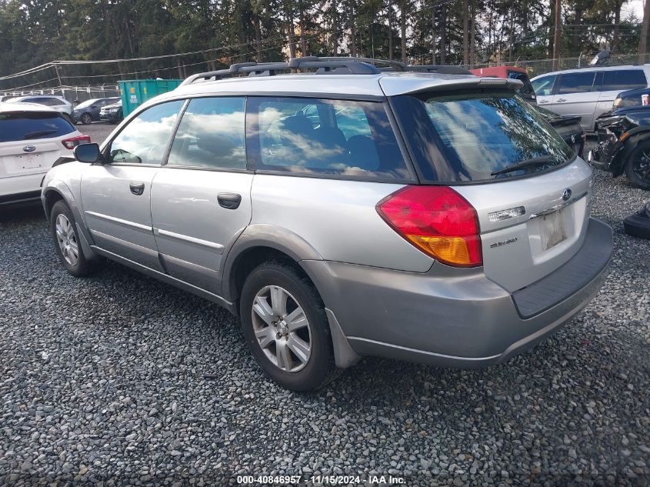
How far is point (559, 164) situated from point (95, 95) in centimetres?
4832

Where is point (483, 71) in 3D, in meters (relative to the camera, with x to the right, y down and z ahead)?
(5.47, -5.95, 17.97)

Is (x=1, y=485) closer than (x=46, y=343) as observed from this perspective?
Yes

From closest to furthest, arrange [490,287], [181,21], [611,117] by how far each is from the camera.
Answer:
[490,287], [611,117], [181,21]

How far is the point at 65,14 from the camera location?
245ft

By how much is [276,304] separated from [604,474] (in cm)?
175

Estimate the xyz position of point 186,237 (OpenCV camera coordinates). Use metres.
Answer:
(-0.89, -0.04, 3.37)

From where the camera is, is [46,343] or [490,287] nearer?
[490,287]

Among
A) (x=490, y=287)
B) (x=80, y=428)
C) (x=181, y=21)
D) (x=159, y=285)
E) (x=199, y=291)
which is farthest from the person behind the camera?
(x=181, y=21)

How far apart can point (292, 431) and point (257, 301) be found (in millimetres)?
744

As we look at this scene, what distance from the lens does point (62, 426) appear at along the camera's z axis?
2777 millimetres

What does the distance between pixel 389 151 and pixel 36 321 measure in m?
3.22

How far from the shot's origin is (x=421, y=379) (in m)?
3.07

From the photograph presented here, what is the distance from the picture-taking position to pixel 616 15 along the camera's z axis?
1650 inches

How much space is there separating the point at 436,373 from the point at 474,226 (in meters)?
1.22

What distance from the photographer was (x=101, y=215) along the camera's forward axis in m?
4.25

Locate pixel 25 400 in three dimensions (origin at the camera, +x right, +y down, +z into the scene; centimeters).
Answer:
(-174, 91, 302)

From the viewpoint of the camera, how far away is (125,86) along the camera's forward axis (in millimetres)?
26766

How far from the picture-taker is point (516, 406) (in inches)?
109

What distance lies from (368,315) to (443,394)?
830mm

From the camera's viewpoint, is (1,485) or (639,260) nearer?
(1,485)

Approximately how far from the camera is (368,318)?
246 centimetres

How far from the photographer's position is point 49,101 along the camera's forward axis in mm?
26859
